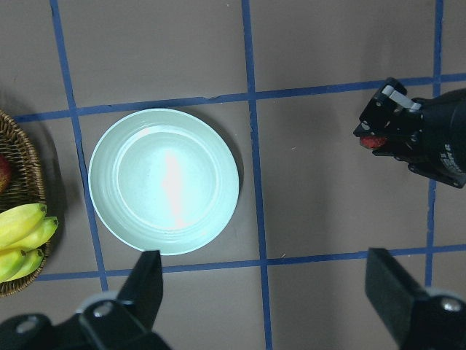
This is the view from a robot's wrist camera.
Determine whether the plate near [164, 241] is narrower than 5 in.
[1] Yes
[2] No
2
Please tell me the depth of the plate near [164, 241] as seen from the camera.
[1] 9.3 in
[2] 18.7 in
2
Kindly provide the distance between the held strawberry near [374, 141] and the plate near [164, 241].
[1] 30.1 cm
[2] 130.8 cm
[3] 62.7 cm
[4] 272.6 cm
1
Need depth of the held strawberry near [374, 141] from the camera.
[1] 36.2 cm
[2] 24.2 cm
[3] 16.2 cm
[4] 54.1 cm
1
